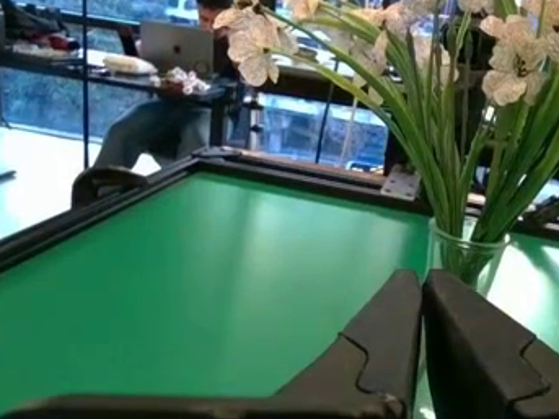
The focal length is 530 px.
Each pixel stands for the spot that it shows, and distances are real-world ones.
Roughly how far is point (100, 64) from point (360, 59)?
2318 mm

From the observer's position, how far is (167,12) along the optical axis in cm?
358.6

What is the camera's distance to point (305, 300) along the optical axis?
48.4 centimetres

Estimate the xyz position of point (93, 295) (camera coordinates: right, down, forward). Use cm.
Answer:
(-14.8, 7.1, 46.7)

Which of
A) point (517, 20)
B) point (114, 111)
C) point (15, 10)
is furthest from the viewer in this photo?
point (114, 111)

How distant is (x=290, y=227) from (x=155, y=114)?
219.0 centimetres

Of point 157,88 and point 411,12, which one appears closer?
point 411,12

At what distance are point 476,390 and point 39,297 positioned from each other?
0.446 metres

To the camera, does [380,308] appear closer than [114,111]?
Yes

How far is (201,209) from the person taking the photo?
68.4 cm

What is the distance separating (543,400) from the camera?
5.3 cm

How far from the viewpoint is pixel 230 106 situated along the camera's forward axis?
2.438 meters

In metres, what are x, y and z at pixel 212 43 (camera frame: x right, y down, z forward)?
(-0.296, -0.769, 2.514)

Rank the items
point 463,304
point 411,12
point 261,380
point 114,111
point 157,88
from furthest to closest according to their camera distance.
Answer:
point 114,111, point 157,88, point 261,380, point 411,12, point 463,304

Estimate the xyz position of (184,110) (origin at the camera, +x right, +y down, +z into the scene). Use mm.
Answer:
(-434, -475, 2624)

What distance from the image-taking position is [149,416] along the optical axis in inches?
1.47

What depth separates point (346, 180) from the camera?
0.849 metres

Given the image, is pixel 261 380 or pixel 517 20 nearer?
pixel 517 20

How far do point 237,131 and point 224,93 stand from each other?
201mm

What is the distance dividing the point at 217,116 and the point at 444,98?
7.395 ft

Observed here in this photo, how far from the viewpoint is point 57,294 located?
0.466 metres

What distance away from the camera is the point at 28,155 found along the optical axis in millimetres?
3707

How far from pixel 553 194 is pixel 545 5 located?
2.039 feet
